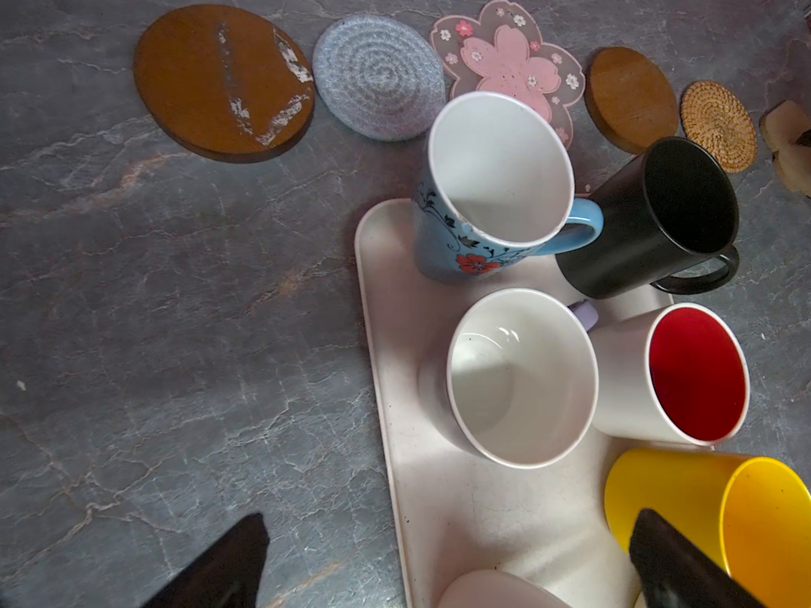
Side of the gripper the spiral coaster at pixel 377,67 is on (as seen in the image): left
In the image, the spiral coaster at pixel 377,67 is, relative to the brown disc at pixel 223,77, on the right.
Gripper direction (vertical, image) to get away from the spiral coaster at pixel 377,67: down.
